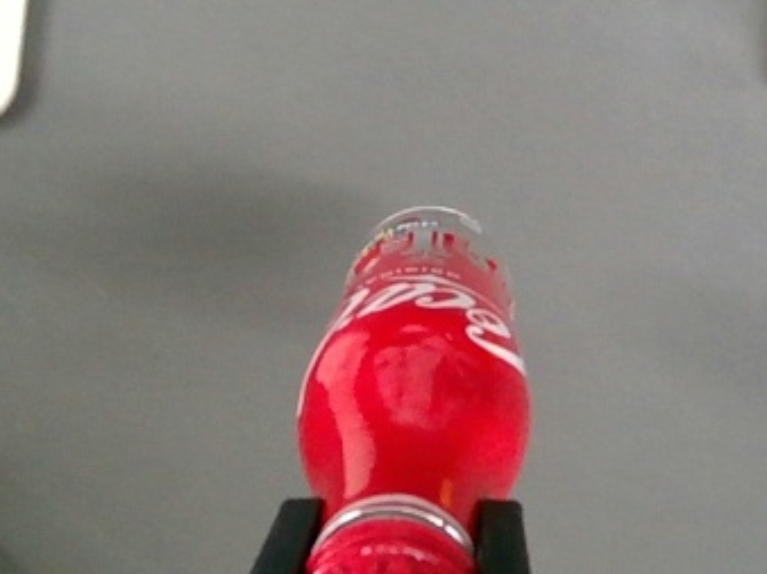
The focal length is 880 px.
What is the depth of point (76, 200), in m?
0.51
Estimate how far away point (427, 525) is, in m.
0.13
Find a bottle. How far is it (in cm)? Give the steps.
Location: (416, 391)
Edge pixels: (306, 472), (515, 473)
Apparent size = √((515 − 306)² + (473 − 472)²) = 209 px
Physical size ≈ 4.0 cm
Distance from the camera = focal length × physical size ÷ apparent size = 880 × 4.0 ÷ 209 = 16.8 cm
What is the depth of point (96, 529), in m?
0.56
